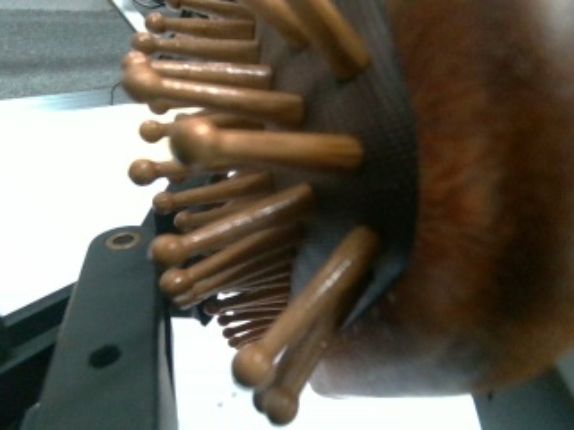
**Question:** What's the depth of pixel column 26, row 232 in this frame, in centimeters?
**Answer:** about 25.7 cm

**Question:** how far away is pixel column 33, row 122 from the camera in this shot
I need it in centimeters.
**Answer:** about 31.0 cm

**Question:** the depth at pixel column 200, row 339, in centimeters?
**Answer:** about 27.2 cm

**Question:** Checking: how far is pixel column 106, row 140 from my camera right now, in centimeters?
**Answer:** about 33.9 cm

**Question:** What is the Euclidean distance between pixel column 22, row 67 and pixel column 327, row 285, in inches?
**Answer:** about 58.0 in

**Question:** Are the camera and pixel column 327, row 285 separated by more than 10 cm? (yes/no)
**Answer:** no

